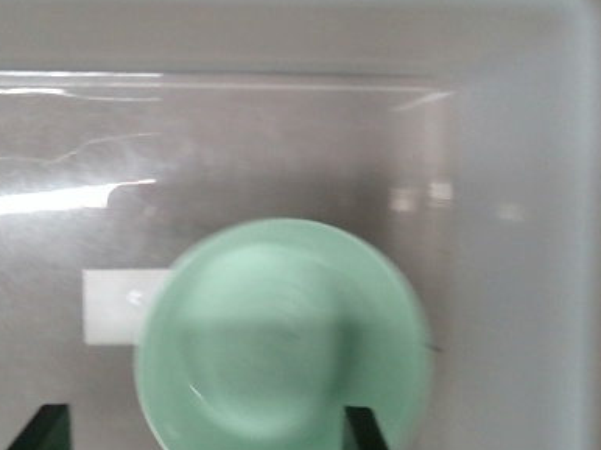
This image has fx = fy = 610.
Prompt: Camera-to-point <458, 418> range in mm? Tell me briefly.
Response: Depth: 302 mm.

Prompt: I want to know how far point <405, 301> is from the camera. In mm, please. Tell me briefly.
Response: The camera is 261 mm from point <405, 301>.

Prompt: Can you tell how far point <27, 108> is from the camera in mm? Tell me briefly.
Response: Close to 268 mm.

